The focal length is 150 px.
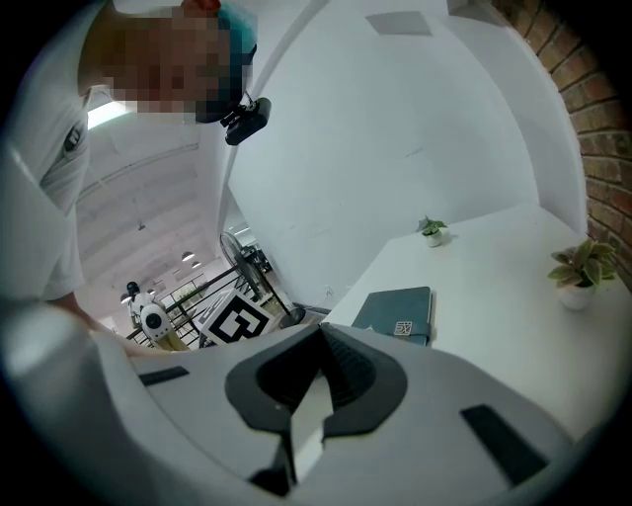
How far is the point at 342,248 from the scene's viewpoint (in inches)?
40.51

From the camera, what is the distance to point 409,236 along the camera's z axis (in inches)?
22.47

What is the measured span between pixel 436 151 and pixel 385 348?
71.4 cm

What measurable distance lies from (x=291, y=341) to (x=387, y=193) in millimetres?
750

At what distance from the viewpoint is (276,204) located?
1319 millimetres

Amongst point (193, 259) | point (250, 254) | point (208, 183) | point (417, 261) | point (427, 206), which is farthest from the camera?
point (193, 259)

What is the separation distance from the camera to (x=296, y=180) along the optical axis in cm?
101.8

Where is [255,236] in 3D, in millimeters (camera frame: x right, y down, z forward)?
(-893, -198, 2038)

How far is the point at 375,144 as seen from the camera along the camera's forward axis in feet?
1.903

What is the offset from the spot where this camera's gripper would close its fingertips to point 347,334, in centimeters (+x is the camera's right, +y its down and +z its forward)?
(2.6, 0.1, -1.9)

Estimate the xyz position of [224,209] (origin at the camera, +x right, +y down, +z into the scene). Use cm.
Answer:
(-188.5, -84.1, 269.0)

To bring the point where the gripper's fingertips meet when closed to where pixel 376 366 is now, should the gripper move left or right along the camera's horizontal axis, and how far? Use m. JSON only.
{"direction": "right", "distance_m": 0.033}

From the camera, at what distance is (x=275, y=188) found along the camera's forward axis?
4.027 feet

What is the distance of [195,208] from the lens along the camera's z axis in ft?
12.796

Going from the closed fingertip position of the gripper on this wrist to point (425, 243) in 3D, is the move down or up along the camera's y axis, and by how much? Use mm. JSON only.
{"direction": "up", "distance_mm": 77}

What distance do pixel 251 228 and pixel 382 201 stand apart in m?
1.834

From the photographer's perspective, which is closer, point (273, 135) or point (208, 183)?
point (273, 135)

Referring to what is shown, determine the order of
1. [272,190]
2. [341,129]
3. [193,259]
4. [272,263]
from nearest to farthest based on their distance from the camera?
[341,129] → [272,190] → [272,263] → [193,259]

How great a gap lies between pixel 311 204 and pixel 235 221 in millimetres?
3310

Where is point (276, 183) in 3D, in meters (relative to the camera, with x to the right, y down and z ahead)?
(-0.345, -0.568, 1.178)

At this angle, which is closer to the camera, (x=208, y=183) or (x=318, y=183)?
(x=318, y=183)

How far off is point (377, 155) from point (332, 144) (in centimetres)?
26.8

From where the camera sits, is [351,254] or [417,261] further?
[351,254]

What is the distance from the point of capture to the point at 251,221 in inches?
75.08

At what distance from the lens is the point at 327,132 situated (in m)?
0.697

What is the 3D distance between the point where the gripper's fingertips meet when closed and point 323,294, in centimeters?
144.8

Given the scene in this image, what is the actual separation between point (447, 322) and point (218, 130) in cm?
243.1
